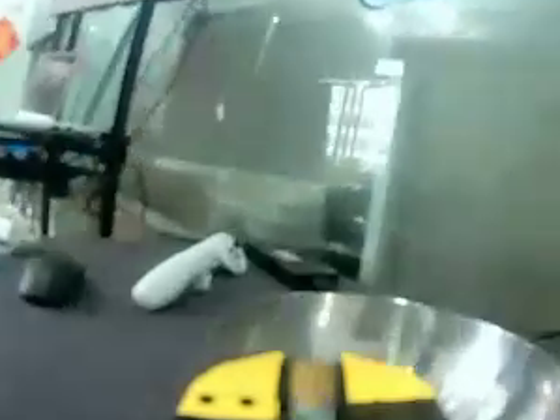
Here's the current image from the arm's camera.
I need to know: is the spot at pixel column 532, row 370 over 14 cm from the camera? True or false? true
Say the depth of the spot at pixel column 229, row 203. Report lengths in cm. 92.0 cm
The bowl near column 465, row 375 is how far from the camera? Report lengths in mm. 230 mm
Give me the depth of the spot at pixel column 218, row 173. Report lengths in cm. 94.7 cm
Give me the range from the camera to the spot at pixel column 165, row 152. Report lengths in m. 1.132 m
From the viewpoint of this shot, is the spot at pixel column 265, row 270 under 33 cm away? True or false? false
